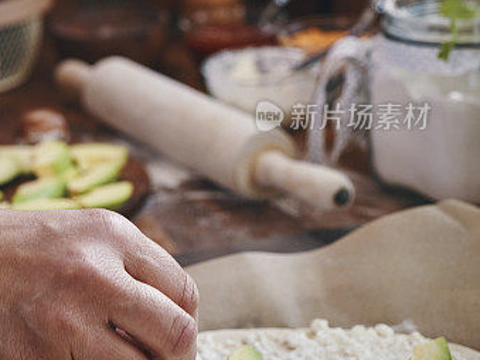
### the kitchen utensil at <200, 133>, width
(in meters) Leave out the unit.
0.07

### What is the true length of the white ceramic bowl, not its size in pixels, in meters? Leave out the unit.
0.11

